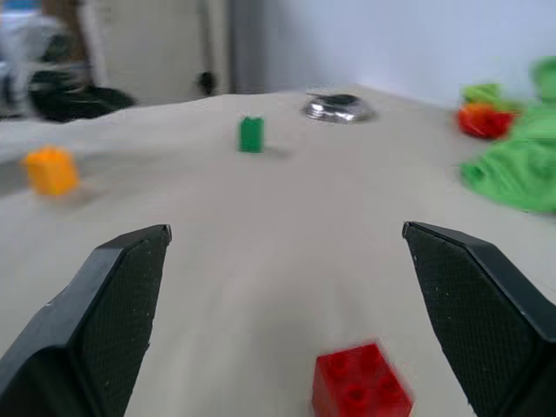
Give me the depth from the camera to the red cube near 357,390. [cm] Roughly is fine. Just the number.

14

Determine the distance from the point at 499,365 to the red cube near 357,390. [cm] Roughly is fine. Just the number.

9

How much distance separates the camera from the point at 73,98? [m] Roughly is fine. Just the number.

0.36

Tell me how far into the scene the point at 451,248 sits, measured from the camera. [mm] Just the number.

79

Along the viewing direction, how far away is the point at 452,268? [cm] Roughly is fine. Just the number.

8

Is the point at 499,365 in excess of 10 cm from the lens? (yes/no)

no

